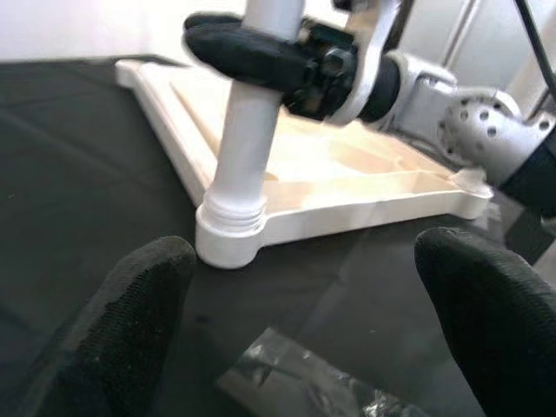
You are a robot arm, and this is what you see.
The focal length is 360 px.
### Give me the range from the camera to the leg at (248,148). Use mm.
250 mm

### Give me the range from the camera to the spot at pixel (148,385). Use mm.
71 mm

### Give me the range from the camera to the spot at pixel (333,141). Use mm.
516 mm

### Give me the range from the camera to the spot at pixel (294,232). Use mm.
333 mm

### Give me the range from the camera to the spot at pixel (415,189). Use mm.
461 mm

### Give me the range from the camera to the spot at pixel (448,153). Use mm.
258 mm

